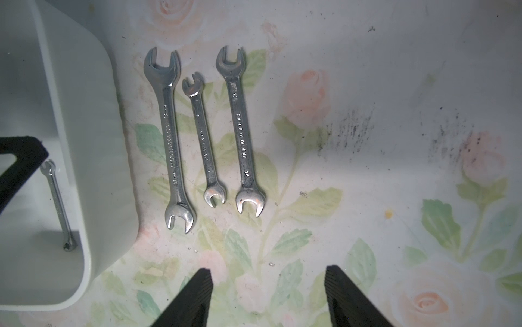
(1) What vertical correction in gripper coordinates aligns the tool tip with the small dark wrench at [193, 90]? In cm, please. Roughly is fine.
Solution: 7 up
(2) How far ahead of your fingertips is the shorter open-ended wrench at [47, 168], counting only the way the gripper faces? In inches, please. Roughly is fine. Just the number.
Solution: 5
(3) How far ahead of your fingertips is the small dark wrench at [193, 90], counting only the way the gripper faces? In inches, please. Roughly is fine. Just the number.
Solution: 5
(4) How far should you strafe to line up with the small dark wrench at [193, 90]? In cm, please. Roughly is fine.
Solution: 7 to the left
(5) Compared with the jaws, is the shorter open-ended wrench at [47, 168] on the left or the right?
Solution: left
